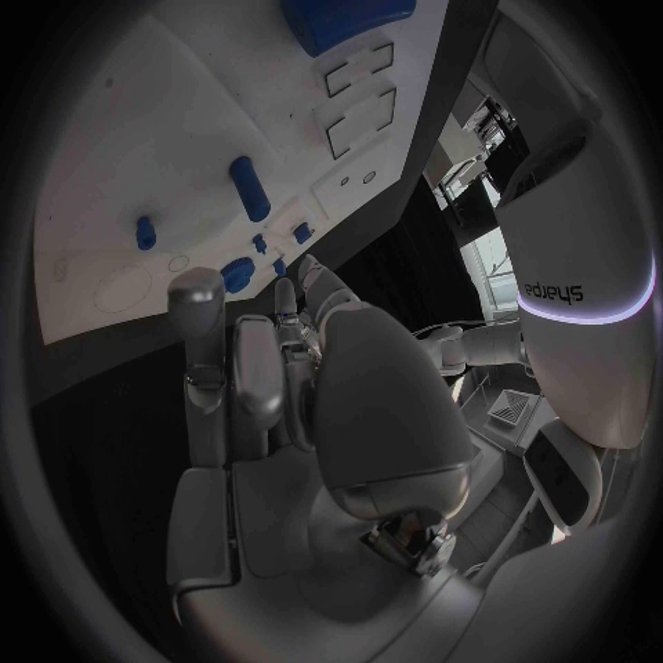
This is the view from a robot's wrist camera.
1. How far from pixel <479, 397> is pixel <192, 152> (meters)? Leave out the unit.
3.787
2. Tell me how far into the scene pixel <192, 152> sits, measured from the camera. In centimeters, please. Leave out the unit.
6.9
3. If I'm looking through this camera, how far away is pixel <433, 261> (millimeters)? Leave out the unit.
1343
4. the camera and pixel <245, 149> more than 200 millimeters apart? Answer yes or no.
No.
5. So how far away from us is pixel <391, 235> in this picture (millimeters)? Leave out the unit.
1395
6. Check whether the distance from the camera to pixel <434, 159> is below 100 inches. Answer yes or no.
Yes.
